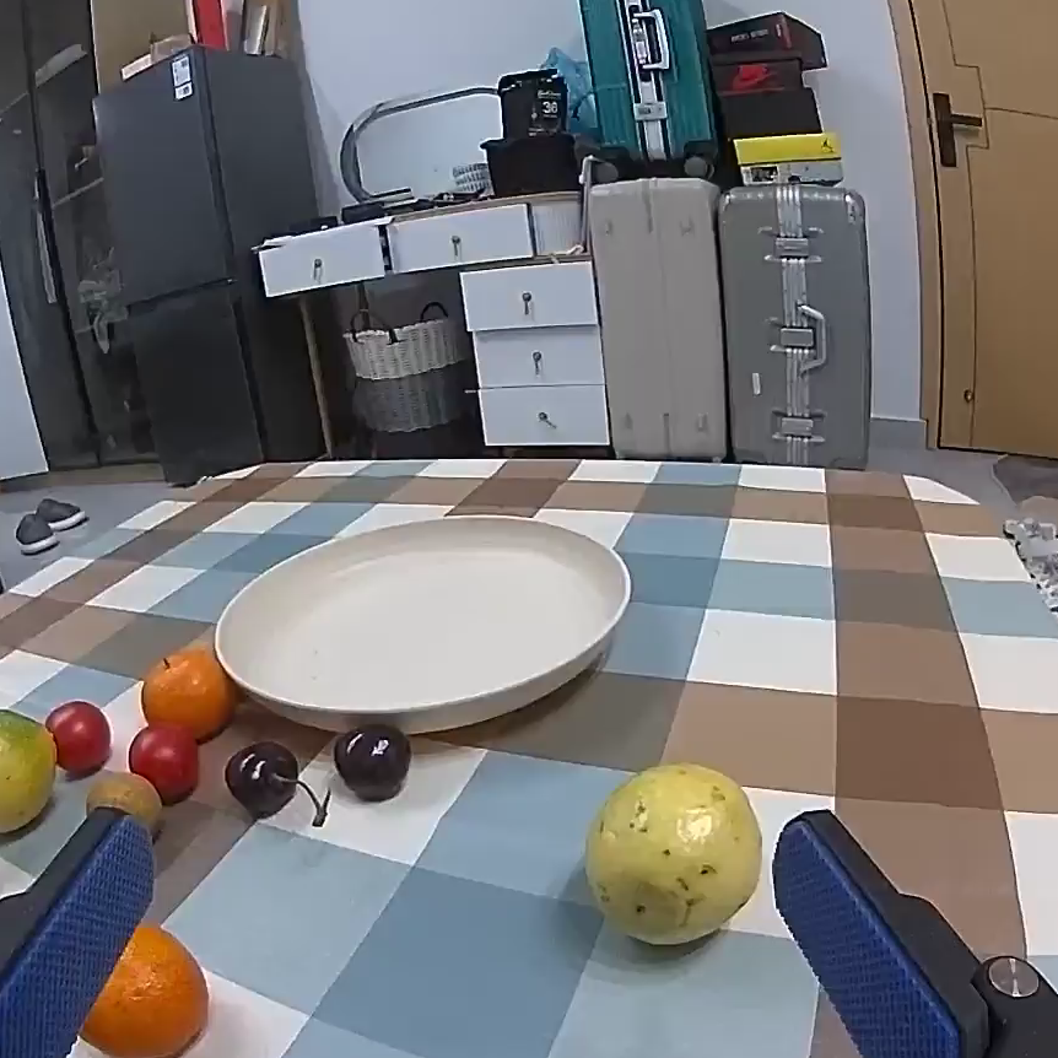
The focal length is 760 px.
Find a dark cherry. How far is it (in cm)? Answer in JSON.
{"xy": [370, 759], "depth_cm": 30.6}
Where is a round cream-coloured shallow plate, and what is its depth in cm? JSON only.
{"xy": [425, 626], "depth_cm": 44.3}
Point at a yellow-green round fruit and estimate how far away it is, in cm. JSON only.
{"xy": [676, 842], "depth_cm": 20.1}
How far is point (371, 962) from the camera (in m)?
0.235
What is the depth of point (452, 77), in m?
2.277
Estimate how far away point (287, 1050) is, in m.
0.204
